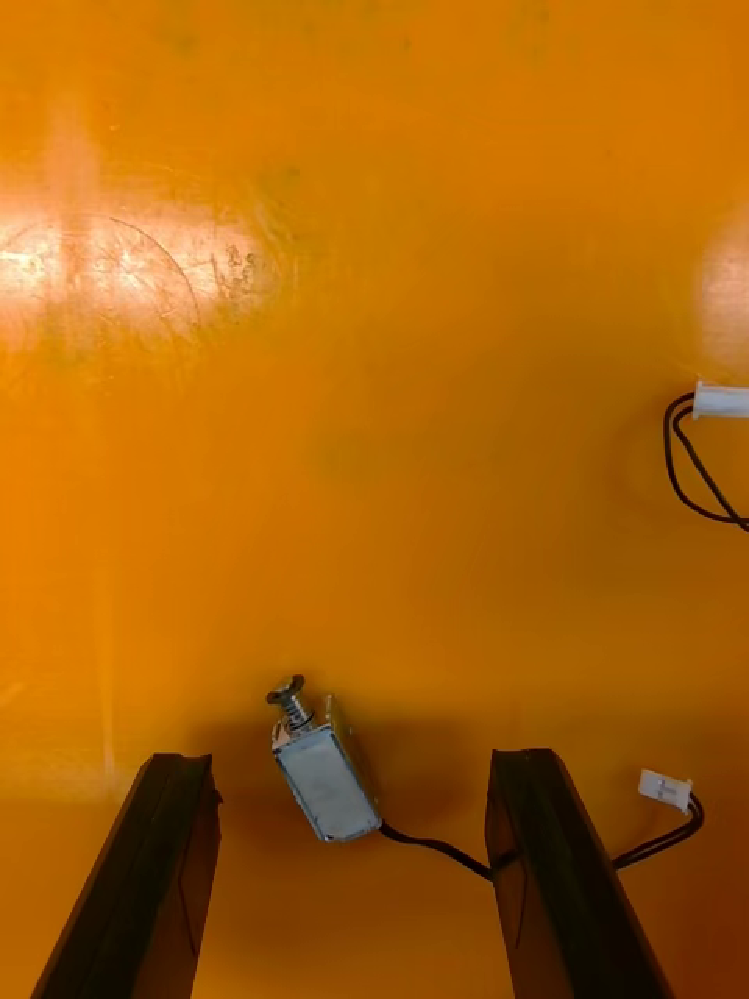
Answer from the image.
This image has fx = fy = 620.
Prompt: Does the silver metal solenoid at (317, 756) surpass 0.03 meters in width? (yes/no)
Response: No.

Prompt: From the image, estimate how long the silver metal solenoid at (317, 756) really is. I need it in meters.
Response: 0.029 meters.

